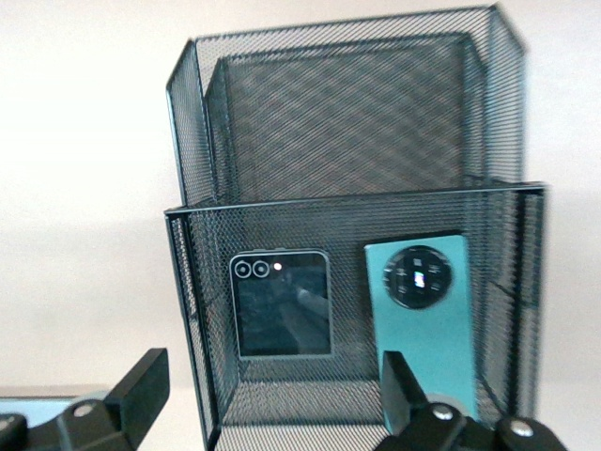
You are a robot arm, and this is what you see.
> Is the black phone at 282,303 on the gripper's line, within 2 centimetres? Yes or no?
yes
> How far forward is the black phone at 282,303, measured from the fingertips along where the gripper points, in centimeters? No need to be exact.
10 centimetres
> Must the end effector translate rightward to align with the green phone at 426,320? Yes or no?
yes
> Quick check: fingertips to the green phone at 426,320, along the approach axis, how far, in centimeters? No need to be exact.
9 centimetres
